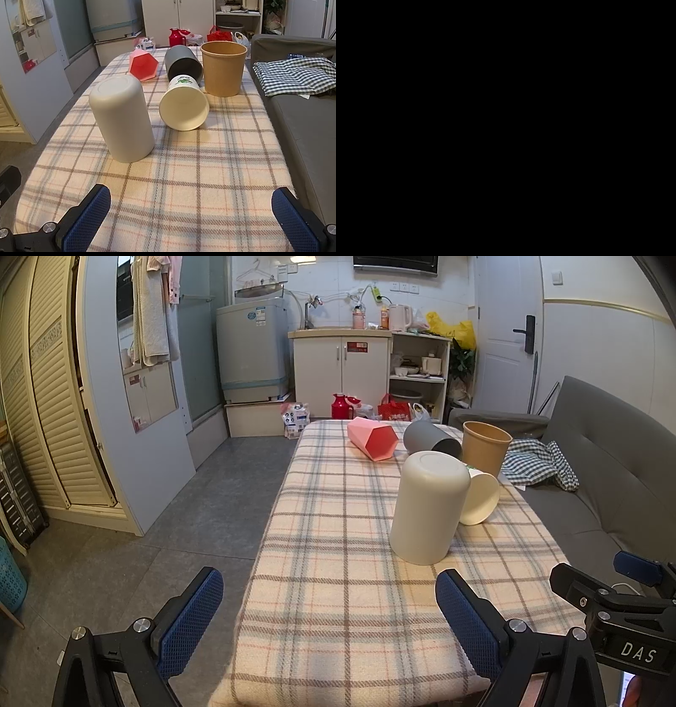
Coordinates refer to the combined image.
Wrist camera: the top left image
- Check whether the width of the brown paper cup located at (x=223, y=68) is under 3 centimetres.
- No.
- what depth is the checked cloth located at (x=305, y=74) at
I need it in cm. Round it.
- Roughly 77 centimetres.
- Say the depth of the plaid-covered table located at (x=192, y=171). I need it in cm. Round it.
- Roughly 24 centimetres.
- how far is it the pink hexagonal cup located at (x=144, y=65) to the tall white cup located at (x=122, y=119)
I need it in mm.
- Roughly 245 millimetres.
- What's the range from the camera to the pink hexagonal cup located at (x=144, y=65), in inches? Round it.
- Roughly 16 inches.
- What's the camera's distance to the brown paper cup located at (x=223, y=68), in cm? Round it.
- Roughly 32 centimetres.
